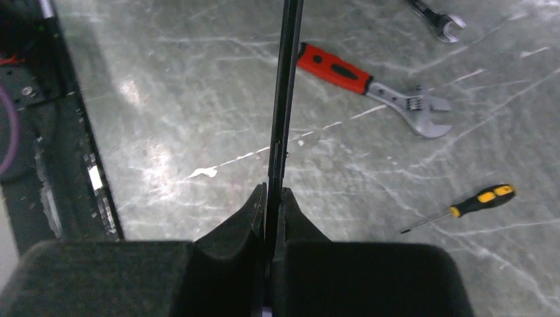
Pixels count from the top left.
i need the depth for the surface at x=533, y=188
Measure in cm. Approximately 39.4cm.
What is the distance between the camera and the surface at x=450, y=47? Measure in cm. About 41.4cm.
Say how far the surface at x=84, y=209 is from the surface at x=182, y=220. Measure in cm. Approximately 12.7cm.
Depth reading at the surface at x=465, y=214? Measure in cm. The depth is 38.6cm.
